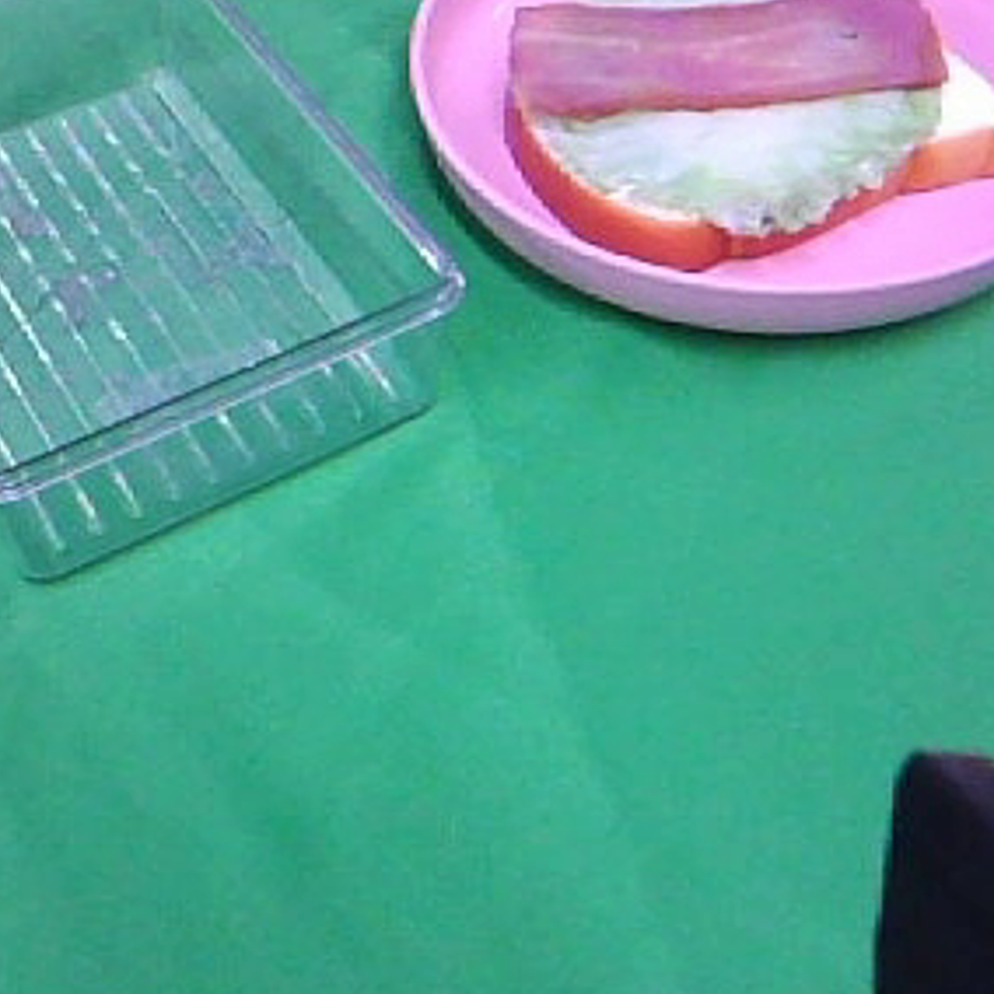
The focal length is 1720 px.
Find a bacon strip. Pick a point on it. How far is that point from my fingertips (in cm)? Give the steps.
Where the fingertips would meet: at (373, 885), depth ≈ 12.1 cm
Bacon strip: at (579, 61), depth ≈ 51.4 cm
Ahead = object depth - fingertip depth = 51.4 - 12.1 = 39.3 cm
Right of the fingertips ≈ 6.1 cm
Down from the fingertips ≈ -14.2 cm
Distance = sqrt(ahead^2 + right^2 + down^2) = sqrt(39.3^2 + 6.1^2 + (-14.2)^2) = 42.2 cm
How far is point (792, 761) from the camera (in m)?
0.398
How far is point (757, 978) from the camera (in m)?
0.366
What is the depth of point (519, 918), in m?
0.375
